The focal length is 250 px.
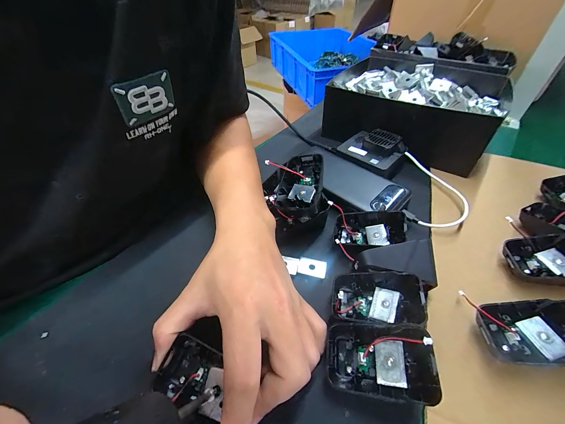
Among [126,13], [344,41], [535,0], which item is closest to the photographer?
[126,13]

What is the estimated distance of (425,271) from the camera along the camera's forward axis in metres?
0.208

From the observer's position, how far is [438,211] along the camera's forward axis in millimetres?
333

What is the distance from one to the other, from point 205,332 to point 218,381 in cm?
3.6

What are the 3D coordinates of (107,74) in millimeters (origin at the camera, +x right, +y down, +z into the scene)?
(-117, -92, 165)

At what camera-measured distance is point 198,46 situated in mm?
206

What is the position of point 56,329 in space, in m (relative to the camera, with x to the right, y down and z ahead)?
(-0.198, 0.103, 0.216)

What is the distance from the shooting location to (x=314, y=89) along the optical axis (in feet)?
2.920

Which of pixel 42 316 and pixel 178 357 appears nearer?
pixel 178 357

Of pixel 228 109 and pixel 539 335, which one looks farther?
pixel 228 109

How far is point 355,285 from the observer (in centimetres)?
21.3

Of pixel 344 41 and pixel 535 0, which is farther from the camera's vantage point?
pixel 344 41

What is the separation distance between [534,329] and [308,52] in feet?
5.184

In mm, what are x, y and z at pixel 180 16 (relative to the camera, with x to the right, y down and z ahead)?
(-75, -144, 181)

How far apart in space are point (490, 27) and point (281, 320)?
694 mm

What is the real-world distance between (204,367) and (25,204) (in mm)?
176

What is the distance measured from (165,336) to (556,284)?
1.125 feet

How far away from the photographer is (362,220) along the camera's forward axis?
0.907 ft

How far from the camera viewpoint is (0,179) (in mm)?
161

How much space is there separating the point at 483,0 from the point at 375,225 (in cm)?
59.1

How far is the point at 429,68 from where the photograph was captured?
1.432 ft

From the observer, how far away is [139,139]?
20.5cm

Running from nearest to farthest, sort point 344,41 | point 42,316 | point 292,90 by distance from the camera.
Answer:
point 42,316 → point 292,90 → point 344,41
